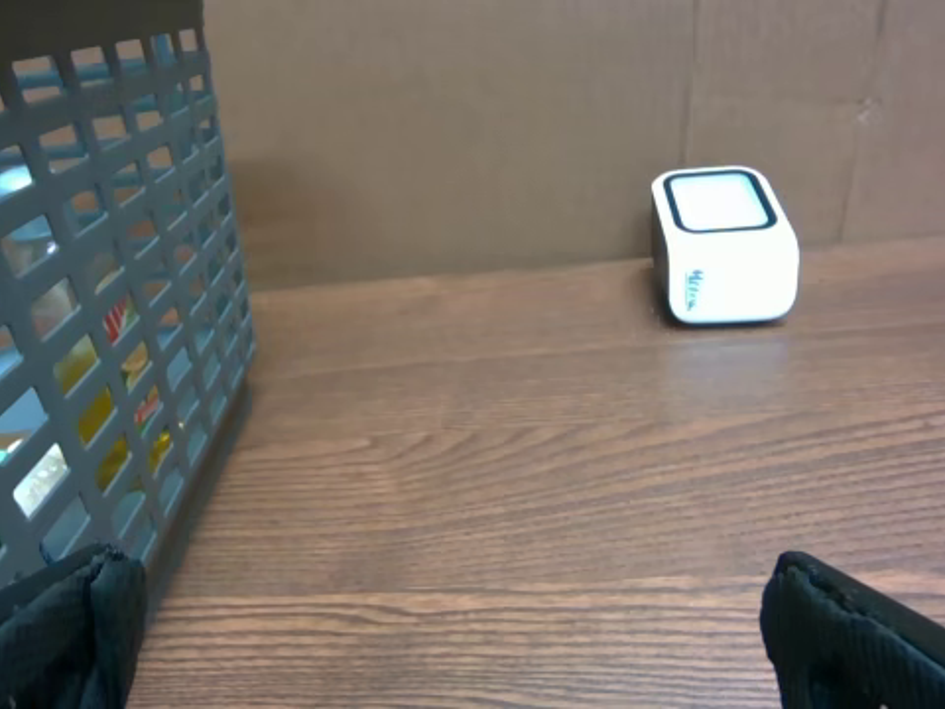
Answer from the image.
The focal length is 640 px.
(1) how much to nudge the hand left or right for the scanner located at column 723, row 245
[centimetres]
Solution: About 20.0 centimeters right, I think.
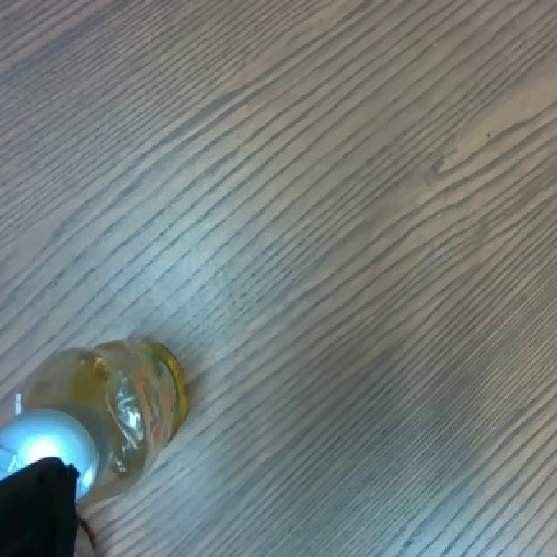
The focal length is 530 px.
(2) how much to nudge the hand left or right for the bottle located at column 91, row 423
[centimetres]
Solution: About 8.4 centimeters left, I think.
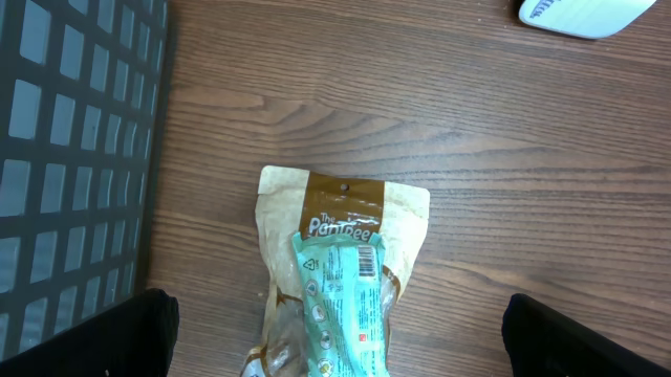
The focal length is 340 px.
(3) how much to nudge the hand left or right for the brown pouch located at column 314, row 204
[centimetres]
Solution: About 1.9 centimeters left, I think.
